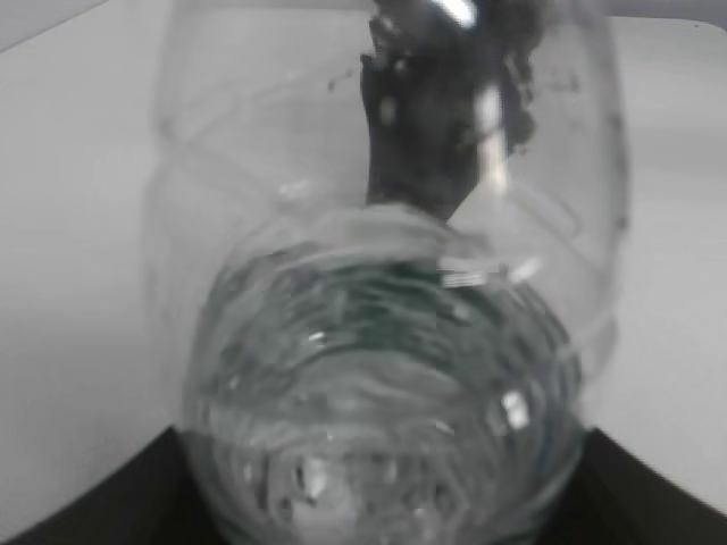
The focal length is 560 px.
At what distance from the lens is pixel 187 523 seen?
0.084 metres

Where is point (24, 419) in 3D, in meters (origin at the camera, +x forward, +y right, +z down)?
(0.168, -0.101, 0.050)

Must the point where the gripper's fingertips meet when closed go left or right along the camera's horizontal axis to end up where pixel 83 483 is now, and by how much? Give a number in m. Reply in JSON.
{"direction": "left", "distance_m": 0.080}

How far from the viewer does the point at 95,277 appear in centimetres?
22.6

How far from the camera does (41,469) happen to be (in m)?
0.157

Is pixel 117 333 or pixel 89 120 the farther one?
pixel 89 120

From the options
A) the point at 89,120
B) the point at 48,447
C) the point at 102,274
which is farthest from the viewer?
the point at 89,120

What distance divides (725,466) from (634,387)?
33 mm

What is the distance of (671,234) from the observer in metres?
0.254

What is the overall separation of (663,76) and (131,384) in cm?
38.4

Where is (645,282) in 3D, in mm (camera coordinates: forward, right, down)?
(233, 117, 12)

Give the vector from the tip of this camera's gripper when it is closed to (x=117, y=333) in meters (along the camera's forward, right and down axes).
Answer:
(0.085, -0.092, -0.006)

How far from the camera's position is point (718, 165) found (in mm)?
304

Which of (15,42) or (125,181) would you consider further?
(15,42)

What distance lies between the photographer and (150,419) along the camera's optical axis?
0.177m

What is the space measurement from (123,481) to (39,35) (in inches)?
18.31

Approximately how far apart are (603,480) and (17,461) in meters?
0.156

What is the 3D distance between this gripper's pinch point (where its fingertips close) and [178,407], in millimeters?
92

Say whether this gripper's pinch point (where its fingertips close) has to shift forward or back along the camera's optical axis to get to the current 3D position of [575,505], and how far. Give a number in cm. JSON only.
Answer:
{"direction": "back", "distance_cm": 3.6}

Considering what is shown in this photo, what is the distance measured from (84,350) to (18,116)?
20.4 centimetres

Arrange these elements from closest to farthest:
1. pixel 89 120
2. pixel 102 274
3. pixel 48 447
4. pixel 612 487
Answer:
pixel 612 487 < pixel 48 447 < pixel 102 274 < pixel 89 120

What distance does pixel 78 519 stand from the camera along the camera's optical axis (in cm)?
7.1

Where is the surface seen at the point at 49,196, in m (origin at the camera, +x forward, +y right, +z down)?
(0.264, -0.147, -0.027)

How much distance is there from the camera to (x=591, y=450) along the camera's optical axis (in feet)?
0.286

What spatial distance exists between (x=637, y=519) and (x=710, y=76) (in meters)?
0.414

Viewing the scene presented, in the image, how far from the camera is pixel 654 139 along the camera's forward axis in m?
0.323

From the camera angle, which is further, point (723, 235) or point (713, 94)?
point (713, 94)
